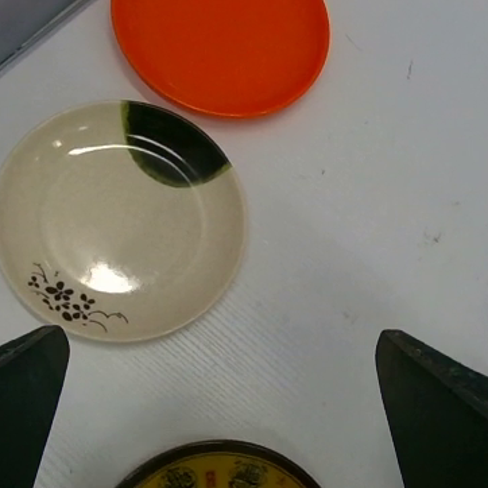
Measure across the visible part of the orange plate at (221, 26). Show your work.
Actual size ≈ 15.0 cm
Edges: (115, 31), (329, 31)
Size in the image = 329 - 115 = 214 px
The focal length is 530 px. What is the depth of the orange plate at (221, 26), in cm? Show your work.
Distance from the camera = focal length * actual size / size in the image = 530 * 15.0 / 214 = 37.1 cm
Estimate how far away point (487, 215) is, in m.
0.389
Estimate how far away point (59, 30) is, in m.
0.347
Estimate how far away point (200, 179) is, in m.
0.340
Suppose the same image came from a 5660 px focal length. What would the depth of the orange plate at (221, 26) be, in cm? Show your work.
Distance from the camera = focal length * actual size / size in the image = 5660 * 15.0 / 214 = 396.7 cm
